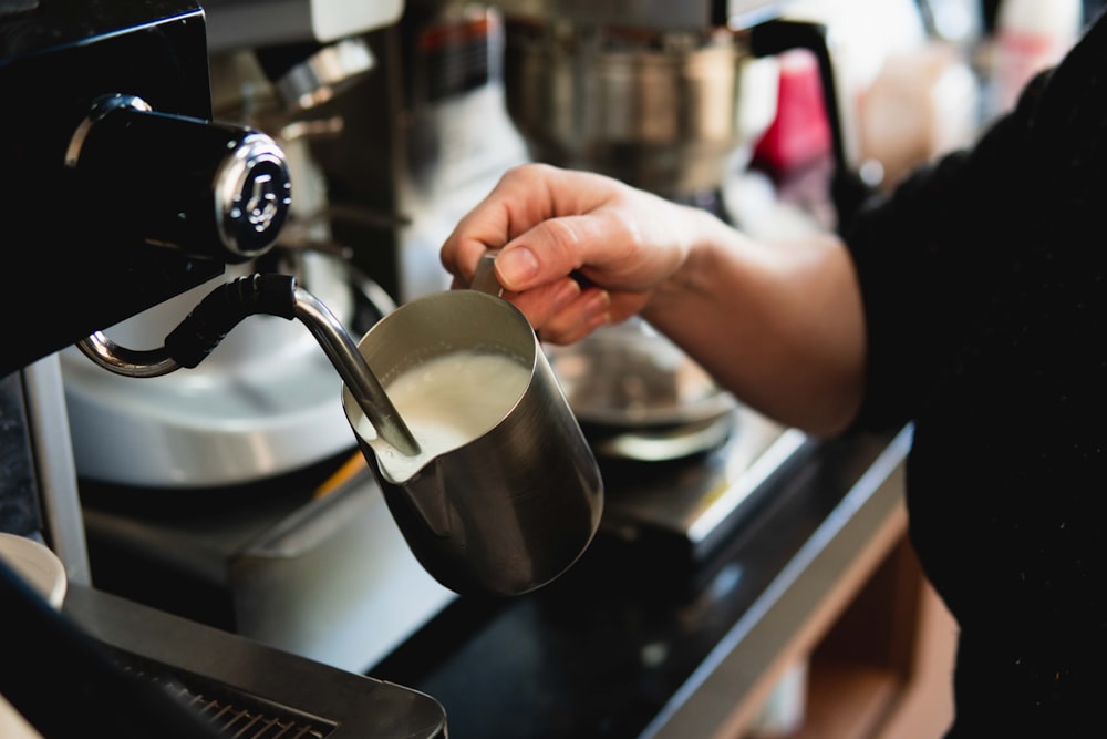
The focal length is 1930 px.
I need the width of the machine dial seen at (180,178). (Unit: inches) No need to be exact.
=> About 2 in.
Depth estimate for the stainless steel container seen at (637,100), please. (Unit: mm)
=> About 1224 mm.
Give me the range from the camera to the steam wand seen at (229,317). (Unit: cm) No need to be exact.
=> About 71 cm.
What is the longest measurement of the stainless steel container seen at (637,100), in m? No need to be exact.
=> About 0.17 m.
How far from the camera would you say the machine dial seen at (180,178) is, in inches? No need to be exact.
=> About 27 in.
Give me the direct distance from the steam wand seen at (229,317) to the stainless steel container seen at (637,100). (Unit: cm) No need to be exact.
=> About 56 cm.
